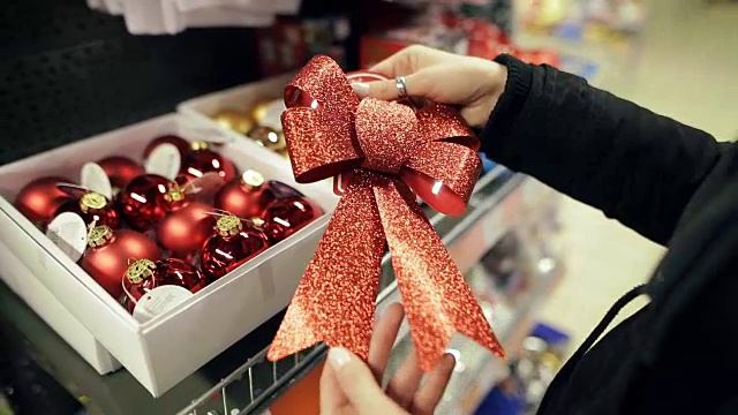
**Hey, which is nearer the camera, the bow ribbon tail at pixel <429, 279> or the black jacket cuff at pixel <507, 99>?**
bow ribbon tail

**Decide: the black jacket cuff at pixel <507, 99> or the bow ribbon tail at pixel <429, 279>, larger in actual size.**
bow ribbon tail

**What's the real length of the white tag at pixel <159, 301>, longest dimension? Measure in inches. Round it. Number only.**
2

**In this picture, how far from the camera is the white tag at pixel <159, 301>? Measure in inches. Round it. Number only.**
34

